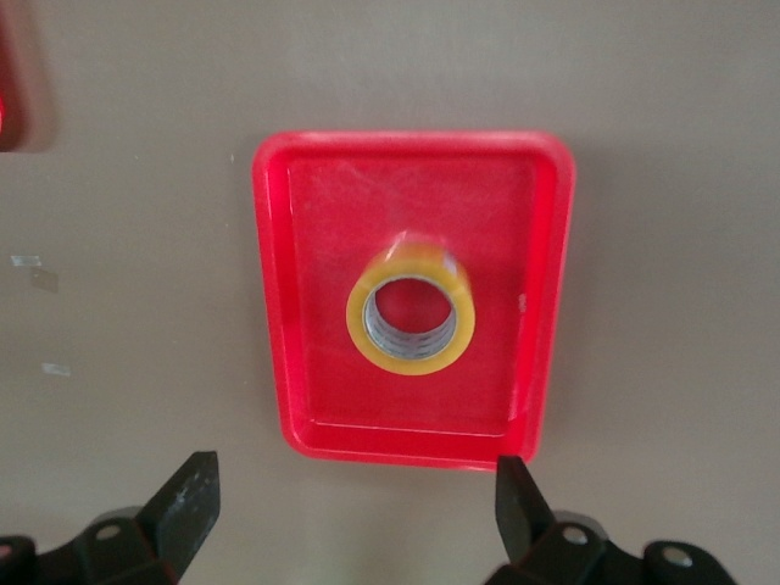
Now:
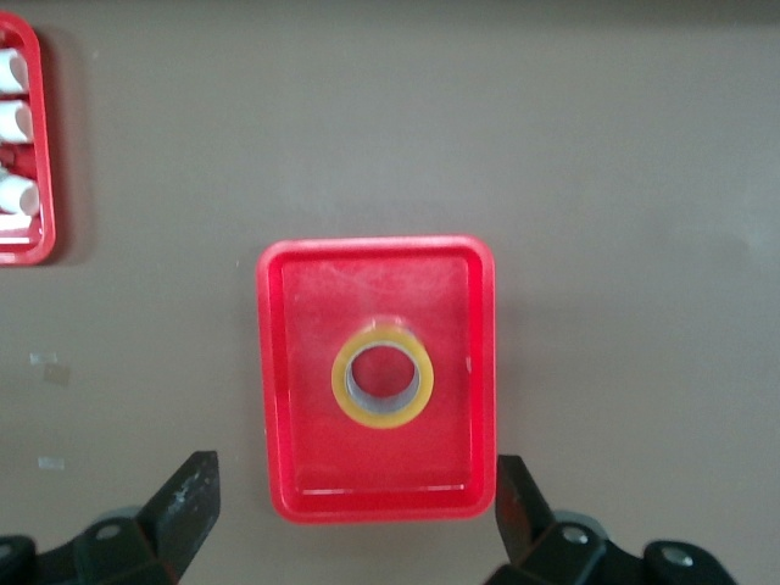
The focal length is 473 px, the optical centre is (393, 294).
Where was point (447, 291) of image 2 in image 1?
[505, 208]
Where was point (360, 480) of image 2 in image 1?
[381, 418]
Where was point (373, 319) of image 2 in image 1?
[403, 241]
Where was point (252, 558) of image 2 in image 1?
[267, 479]
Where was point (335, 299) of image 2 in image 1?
[356, 210]
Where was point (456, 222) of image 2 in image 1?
[527, 110]
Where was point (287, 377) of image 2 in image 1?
[297, 301]
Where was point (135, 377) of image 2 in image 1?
[127, 288]
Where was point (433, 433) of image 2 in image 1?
[470, 377]
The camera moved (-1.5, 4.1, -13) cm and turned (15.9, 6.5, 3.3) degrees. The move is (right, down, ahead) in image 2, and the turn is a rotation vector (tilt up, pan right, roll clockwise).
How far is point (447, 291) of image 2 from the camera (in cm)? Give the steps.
Same point in image 1: (505, 208)
Lens distortion: small
Without the rotation = (505, 208) rotated by (-15.9, -6.5, -3.3) degrees = (447, 336)
Parallax in y = 336 - 291 = 45 px
Pixels from centre = 336 - 294 = 42 px
Depth = (focal length · move down - pixels from centre · move ahead) / parallax = (473 · 4.1 - 42 · (-13)) / 45 = (1939.3 - (-546)) / 45 = 2485.3 / 45 = 55.2 cm
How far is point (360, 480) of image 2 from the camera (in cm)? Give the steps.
Same point in image 1: (381, 418)
Lens distortion: small
Without the rotation = (381, 418) rotated by (-15.9, -6.5, -3.3) degrees = (334, 578)
Parallax in y = 578 - 480 = 98 px
Pixels from centre = 578 - 294 = 284 px
Depth = (focal length · move down - pixels from centre · move ahead) / parallax = (473 · 4.1 - 284 · (-13)) / 98 = (1939.3 - (-3692)) / 98 = 5631.3 / 98 = 57.5 cm
